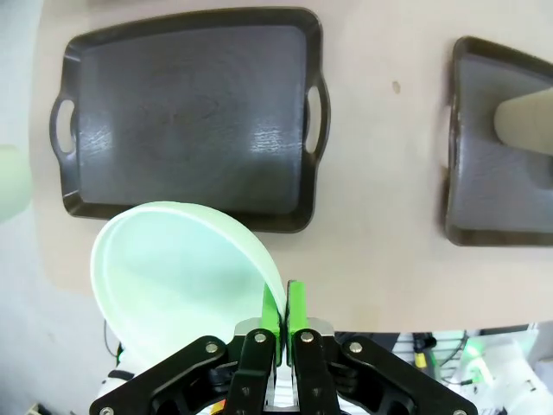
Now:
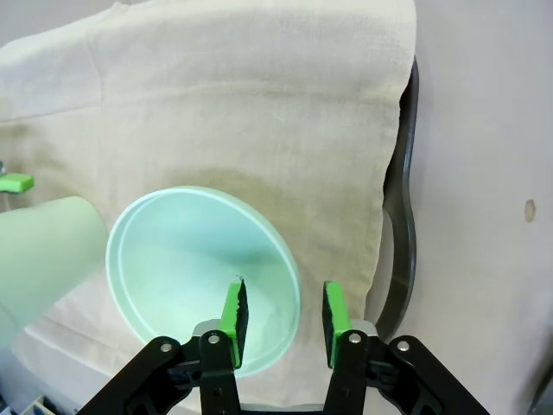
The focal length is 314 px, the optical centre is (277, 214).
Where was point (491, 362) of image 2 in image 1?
[402, 183]
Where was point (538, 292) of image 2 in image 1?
[418, 134]
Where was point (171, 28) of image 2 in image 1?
[211, 15]
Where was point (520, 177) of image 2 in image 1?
[386, 71]
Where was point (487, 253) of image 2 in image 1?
[376, 110]
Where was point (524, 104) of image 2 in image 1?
[383, 37]
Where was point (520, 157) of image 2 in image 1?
[384, 62]
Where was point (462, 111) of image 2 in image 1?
[349, 44]
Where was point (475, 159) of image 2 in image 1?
[358, 64]
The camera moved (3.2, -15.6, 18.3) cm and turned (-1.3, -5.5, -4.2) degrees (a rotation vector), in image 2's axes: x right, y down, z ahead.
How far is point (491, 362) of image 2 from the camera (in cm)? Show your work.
In image 1: (402, 183)
Lens distortion: too large to triangulate
Depth by eye ≈ 19.2 cm
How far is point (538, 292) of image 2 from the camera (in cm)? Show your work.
In image 1: (418, 134)
Lens distortion: too large to triangulate
Depth by eye ≈ 17.0 cm
